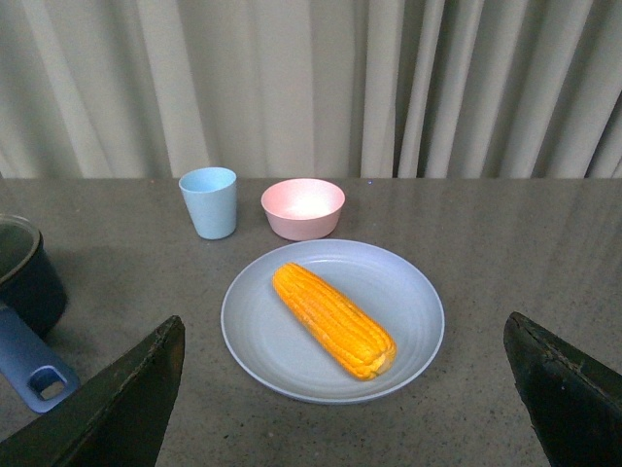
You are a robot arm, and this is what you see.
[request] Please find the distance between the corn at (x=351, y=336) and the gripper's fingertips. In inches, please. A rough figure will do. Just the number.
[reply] 10
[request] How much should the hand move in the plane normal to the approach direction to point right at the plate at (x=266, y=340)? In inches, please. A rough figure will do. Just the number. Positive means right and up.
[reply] (-2, -8)
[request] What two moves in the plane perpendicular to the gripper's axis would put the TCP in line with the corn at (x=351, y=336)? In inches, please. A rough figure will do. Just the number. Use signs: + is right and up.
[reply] (1, -7)
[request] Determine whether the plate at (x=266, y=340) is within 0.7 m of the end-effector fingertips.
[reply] Yes.
